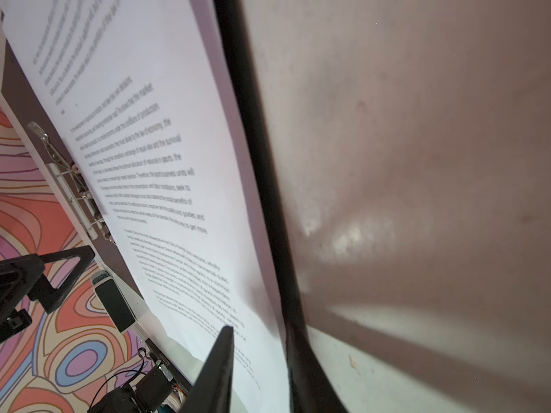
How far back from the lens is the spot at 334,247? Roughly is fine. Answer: Around 3in
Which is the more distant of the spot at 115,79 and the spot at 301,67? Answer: The spot at 115,79
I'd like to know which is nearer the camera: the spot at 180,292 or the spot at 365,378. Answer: The spot at 365,378
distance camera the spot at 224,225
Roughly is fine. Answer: Around 3in
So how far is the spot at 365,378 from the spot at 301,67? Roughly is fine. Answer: Around 4in
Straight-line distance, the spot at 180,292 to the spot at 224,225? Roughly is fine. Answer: Around 4in
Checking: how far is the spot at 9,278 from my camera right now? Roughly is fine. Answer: Around 7in
